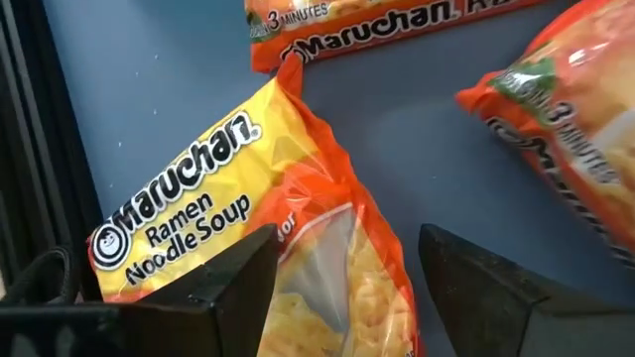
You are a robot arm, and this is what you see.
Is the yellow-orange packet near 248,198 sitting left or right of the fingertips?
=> Left.
